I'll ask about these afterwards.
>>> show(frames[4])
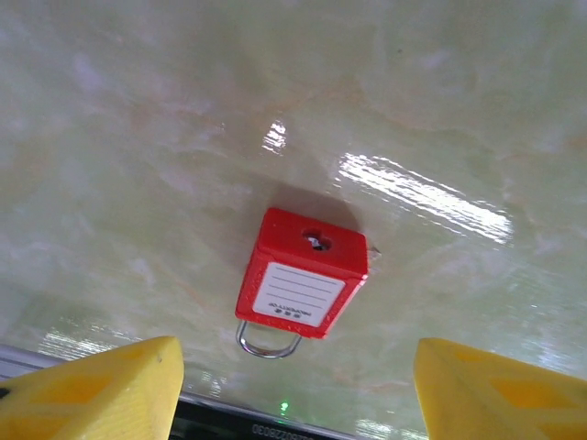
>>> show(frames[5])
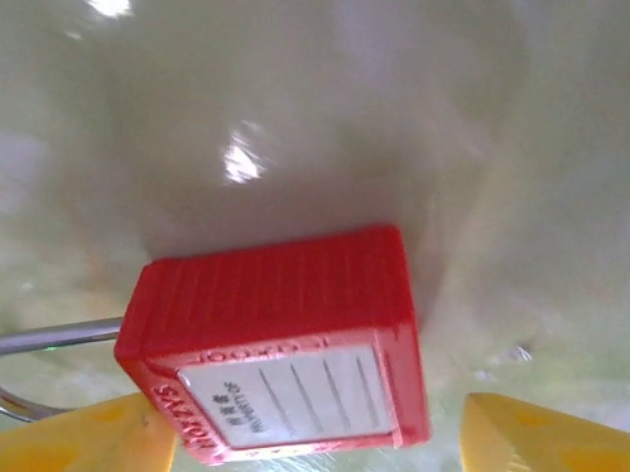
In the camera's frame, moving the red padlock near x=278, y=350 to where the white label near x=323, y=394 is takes 7 millimeters right, 9 millimeters down and 7 millimeters forward.
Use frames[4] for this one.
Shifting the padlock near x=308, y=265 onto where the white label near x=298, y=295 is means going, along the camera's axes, 3 millimeters left, 12 millimeters down and 10 millimeters forward.
